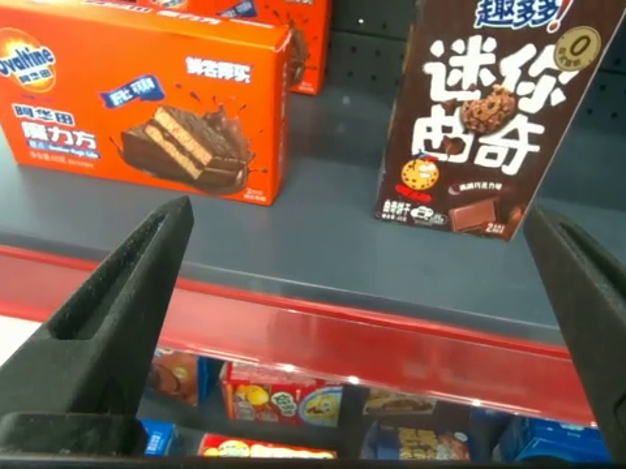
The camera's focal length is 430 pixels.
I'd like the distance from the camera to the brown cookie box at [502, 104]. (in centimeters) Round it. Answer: About 21 cm from the camera.
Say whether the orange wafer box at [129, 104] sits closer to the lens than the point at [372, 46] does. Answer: Yes.
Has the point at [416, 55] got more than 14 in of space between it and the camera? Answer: No.
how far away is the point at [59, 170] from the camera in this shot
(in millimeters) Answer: The point at [59, 170] sits about 287 mm away.
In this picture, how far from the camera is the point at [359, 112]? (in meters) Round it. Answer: That's 0.40 m.
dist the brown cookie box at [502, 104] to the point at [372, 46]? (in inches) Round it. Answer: The distance is about 9 in.
